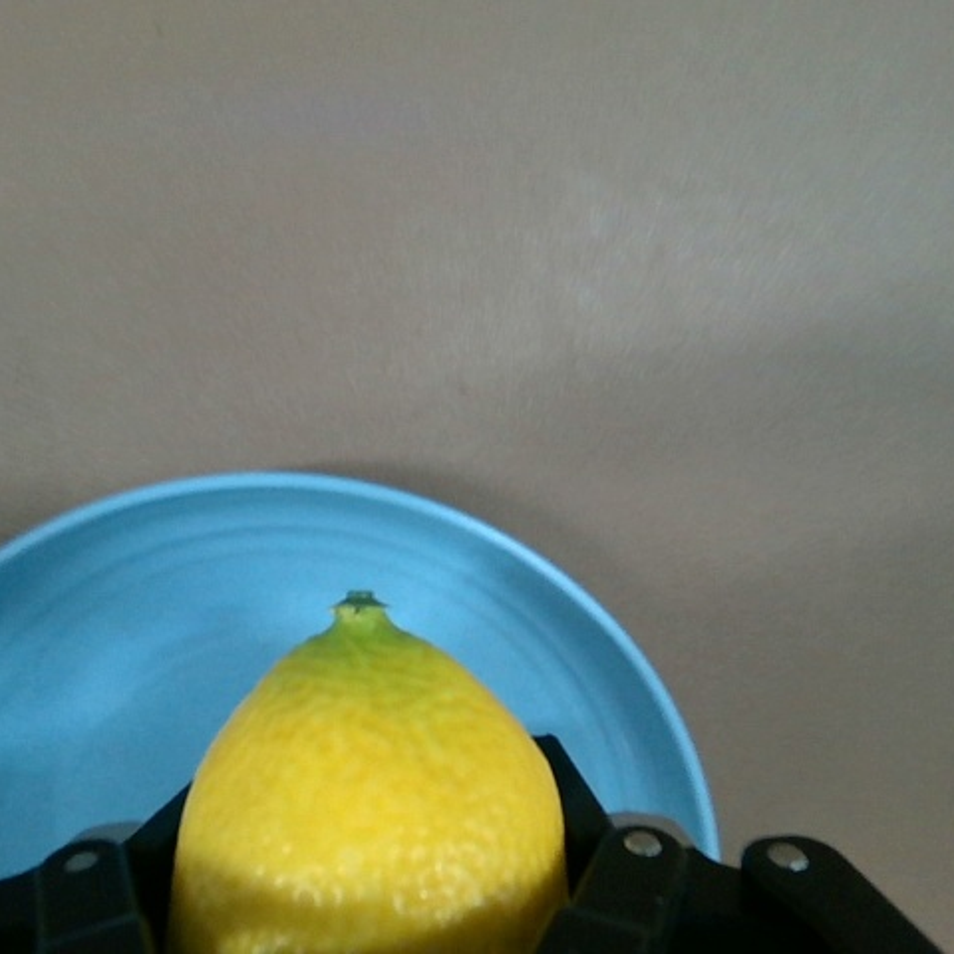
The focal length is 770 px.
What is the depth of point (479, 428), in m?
0.181
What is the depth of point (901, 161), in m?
0.186
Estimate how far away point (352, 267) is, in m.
0.176
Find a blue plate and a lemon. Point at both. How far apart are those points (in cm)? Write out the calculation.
Blue plate: pixel (82, 629), depth ≈ 16.3 cm
Lemon: pixel (374, 784), depth ≈ 10.3 cm
Gap across the image ≈ 6.8 cm
Depth gap = 16.3 − 10.3 = 6.0 cm
Straight-line distance = √(gap across the image² + depth gap²) = √(6.8² + 6.0²) = 9.1 cm
